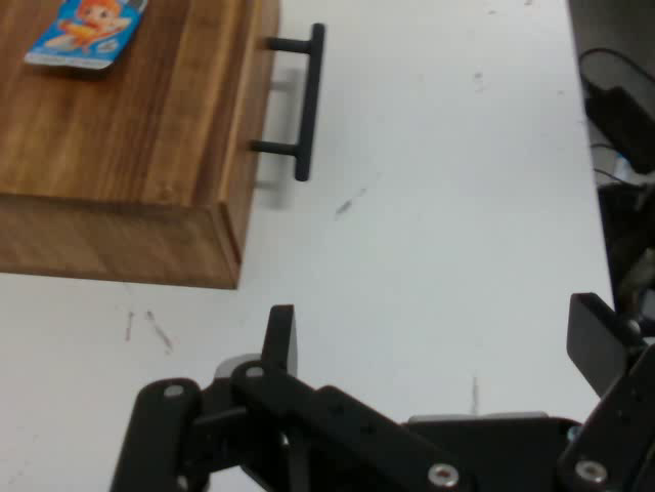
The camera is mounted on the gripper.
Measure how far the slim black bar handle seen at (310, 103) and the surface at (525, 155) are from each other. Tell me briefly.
It comes to 219 millimeters.

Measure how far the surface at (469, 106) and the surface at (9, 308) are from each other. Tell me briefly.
It comes to 473 millimeters.

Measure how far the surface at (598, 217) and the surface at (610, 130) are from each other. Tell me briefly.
It comes to 958 millimeters.

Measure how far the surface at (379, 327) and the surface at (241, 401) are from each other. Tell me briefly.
It comes to 399 millimeters.

